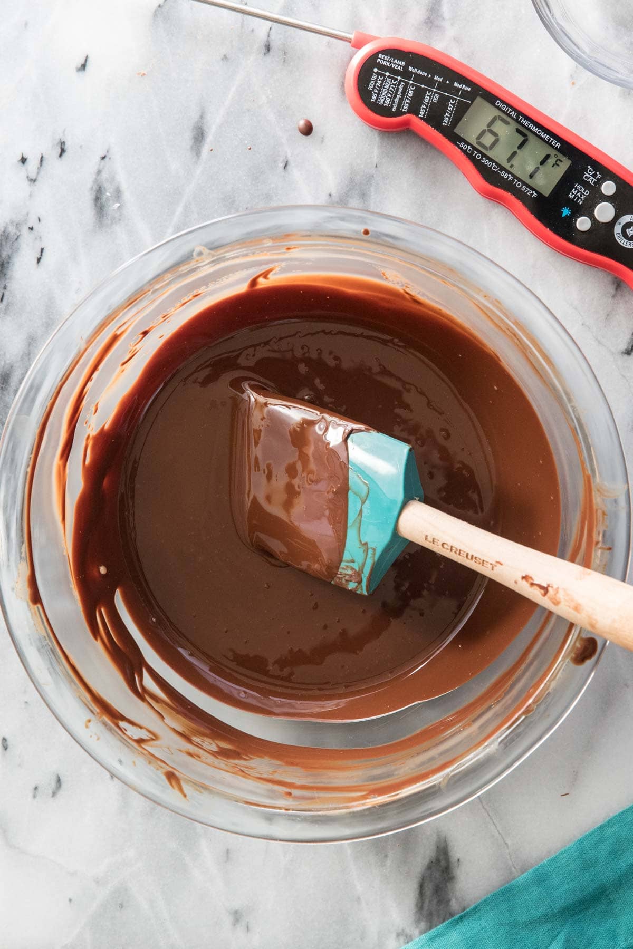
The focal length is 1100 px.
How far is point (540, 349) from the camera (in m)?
0.334
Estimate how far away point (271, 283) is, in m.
0.348
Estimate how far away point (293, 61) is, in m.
0.350
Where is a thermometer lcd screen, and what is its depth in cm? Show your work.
Location: (512, 145)
Endpoints: (466, 113), (560, 178)
Apparent size = sqrt((560 - 466)^2 + (178 - 113)^2) = 114 px
Physical size ≈ 3.6 cm
Distance from the camera = focal length * physical size / apparent size = 1100 * 3.6 / 114 = 34.7 cm
